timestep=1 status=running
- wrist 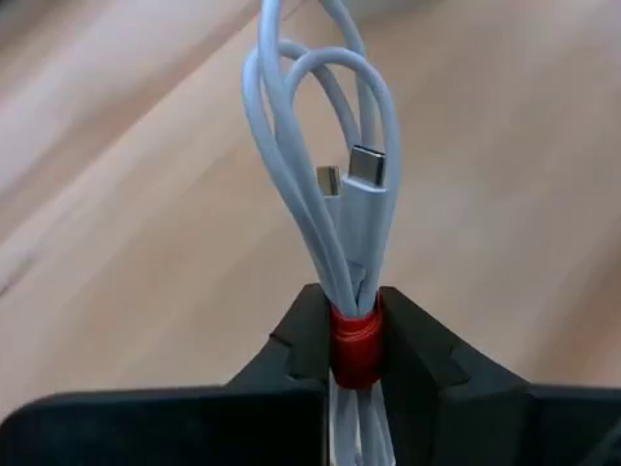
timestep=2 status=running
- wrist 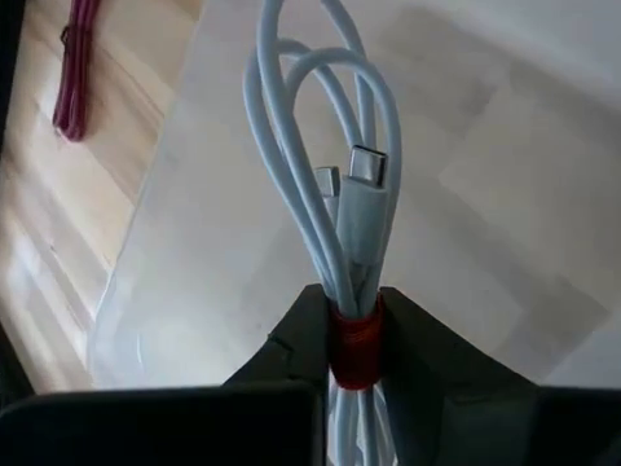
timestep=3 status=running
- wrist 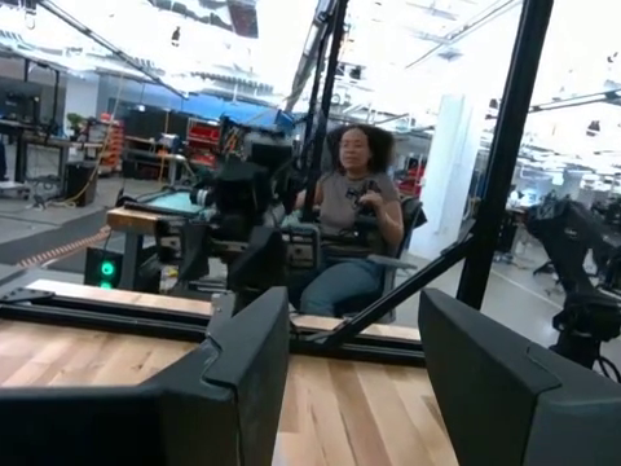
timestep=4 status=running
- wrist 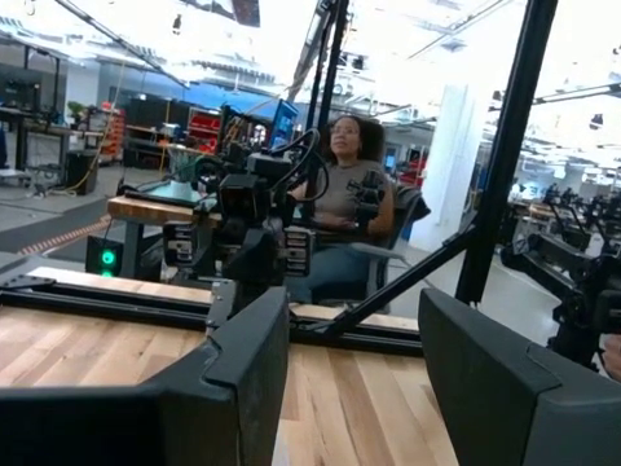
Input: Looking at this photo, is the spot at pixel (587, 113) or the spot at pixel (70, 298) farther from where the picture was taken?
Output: spot at pixel (587, 113)
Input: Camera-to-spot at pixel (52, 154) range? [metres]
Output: 5.271
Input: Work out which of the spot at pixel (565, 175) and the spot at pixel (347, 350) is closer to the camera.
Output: spot at pixel (347, 350)
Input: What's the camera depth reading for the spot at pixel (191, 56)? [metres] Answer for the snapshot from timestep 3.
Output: 5.066
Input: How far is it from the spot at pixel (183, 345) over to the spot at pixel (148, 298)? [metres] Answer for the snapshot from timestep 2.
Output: 0.040
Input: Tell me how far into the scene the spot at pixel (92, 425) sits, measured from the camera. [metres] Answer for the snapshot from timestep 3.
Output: 0.036
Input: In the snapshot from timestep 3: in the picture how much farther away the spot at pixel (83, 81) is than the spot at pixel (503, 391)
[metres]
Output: 5.176
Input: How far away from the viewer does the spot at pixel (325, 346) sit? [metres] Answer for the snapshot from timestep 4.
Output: 0.682
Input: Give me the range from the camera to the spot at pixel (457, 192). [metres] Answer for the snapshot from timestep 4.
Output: 4.399
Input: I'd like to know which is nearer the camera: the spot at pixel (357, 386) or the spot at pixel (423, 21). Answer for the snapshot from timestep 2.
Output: spot at pixel (357, 386)
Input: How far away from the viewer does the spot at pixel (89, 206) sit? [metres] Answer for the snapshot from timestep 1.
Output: 0.217
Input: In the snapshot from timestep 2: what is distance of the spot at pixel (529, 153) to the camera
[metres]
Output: 0.120
